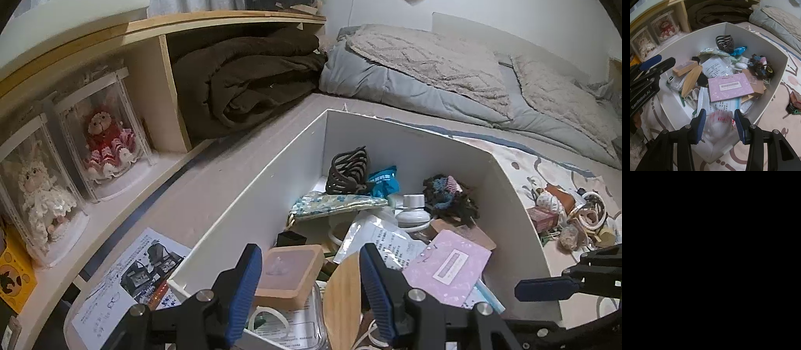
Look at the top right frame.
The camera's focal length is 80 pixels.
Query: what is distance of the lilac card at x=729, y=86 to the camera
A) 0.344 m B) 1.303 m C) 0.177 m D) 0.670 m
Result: C
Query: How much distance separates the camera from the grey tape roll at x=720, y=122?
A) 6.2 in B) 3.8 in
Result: A
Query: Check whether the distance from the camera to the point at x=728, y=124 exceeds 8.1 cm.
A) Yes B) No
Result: A
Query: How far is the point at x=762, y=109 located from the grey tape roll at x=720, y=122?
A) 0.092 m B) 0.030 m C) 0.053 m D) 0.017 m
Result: A
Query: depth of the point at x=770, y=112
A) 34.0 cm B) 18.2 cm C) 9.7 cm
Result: B
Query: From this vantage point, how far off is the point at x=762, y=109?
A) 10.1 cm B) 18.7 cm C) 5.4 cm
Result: A
